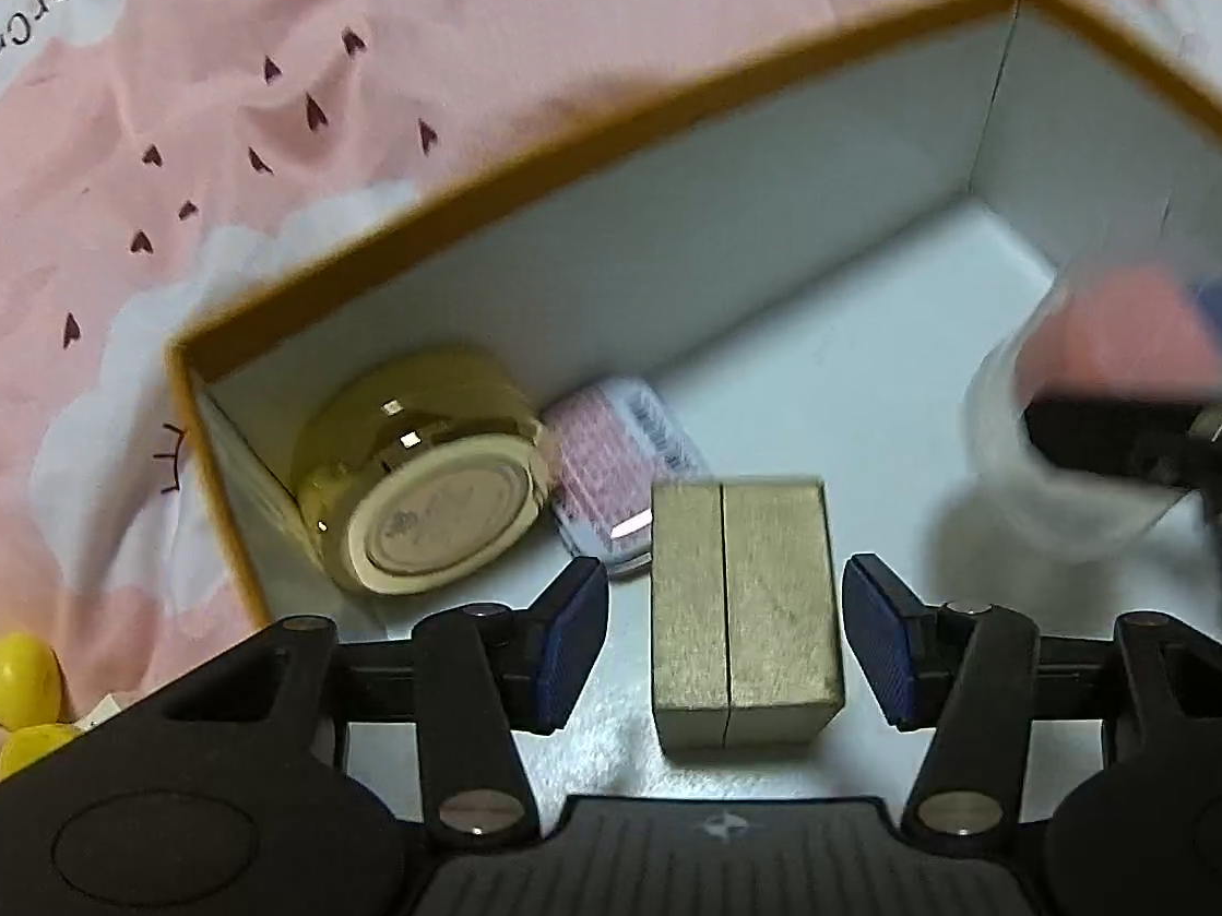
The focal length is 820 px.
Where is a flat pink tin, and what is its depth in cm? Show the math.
Location: (625, 466)
Endpoints: (557, 519), (683, 429)
Apparent size = √((683 − 557)² + (519 − 429)²) = 155 px
True size ≈ 4.8 cm
Distance = focal length × true size ÷ apparent size = 820 × 4.8 ÷ 155 = 25.4 cm
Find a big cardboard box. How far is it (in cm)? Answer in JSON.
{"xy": [609, 143], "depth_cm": 20.4}
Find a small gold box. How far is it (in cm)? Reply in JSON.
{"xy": [743, 614], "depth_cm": 14.9}
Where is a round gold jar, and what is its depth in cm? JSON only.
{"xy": [424, 472], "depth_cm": 19.9}
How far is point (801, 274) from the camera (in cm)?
30.8
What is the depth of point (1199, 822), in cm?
5.3
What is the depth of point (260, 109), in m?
0.291
